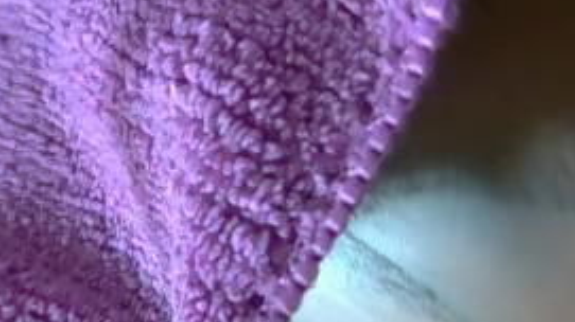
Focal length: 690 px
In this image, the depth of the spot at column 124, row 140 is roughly 0.12 m.
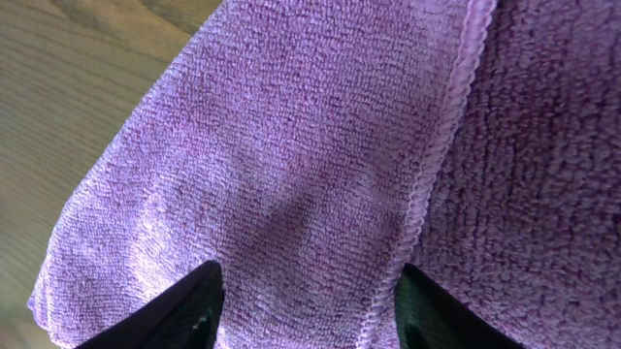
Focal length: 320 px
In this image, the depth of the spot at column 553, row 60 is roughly 0.08 m.
